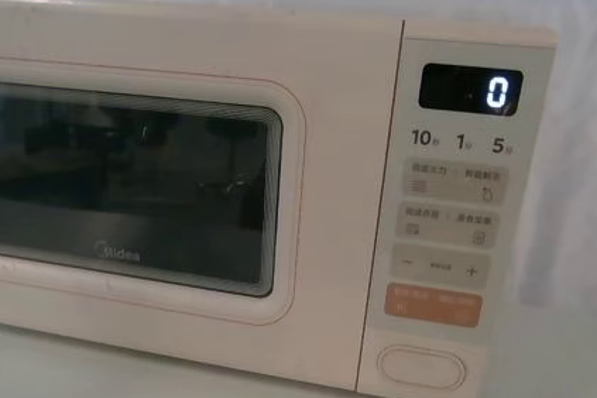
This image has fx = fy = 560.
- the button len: 6 centimetres.
